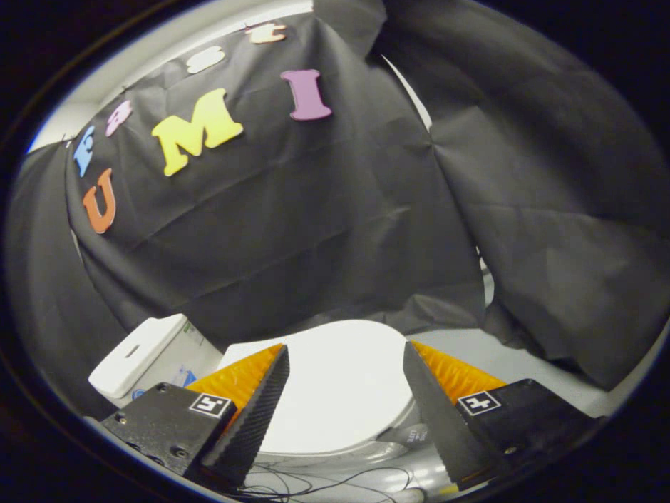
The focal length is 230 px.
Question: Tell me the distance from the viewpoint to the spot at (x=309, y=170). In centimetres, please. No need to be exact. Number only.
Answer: 86

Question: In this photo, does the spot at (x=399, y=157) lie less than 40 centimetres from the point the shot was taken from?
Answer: no

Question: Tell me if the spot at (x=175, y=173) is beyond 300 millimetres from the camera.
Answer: yes

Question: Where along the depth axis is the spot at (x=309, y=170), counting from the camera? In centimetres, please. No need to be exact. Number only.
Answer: 87

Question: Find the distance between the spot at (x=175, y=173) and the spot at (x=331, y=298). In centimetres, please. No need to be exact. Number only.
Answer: 100

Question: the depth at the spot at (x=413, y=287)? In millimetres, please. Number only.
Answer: 1012

